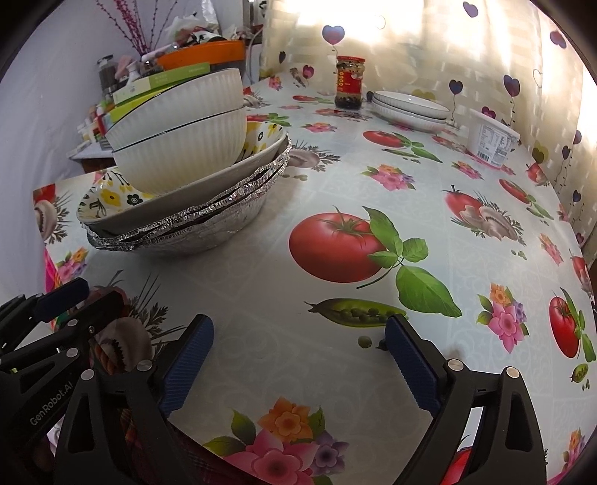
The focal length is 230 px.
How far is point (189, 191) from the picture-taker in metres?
0.094

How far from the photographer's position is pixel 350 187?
0.210m

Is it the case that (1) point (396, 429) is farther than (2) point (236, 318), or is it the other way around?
(2) point (236, 318)

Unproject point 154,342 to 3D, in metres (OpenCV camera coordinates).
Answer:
(-0.084, 0.052, 0.109)

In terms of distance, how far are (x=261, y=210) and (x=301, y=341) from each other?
0.372ft

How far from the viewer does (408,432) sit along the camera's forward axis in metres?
0.076

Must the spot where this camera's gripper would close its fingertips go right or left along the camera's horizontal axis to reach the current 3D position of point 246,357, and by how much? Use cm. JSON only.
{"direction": "left", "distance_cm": 2.7}

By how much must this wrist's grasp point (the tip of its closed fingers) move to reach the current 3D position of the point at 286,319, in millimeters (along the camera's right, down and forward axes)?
(-8, -1, -7)

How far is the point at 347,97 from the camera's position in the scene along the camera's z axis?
43.1cm

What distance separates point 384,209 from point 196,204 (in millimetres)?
152

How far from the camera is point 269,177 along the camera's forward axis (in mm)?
131

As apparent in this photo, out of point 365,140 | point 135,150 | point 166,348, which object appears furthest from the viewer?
point 365,140

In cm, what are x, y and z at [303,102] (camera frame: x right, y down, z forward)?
(1.3, -38.3, 49.3)

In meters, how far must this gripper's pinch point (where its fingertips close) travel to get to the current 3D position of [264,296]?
0.024

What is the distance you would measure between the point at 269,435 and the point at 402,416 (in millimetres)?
64

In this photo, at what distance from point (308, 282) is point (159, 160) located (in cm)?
12.2

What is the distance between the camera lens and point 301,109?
1.417ft

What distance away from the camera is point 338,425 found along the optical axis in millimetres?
83

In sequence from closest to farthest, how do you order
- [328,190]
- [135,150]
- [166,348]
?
1. [166,348]
2. [135,150]
3. [328,190]

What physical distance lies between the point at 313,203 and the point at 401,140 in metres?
0.245

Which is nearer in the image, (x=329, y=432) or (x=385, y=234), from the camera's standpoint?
(x=329, y=432)

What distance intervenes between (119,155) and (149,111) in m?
0.041

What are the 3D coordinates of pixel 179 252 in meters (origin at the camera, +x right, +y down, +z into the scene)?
(-0.081, -0.001, 0.142)

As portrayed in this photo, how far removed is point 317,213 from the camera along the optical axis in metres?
0.182

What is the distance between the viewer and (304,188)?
207 mm

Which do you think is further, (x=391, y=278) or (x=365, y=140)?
(x=365, y=140)

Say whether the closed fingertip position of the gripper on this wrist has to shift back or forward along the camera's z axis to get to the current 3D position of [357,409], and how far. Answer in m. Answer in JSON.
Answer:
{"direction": "back", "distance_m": 0.041}
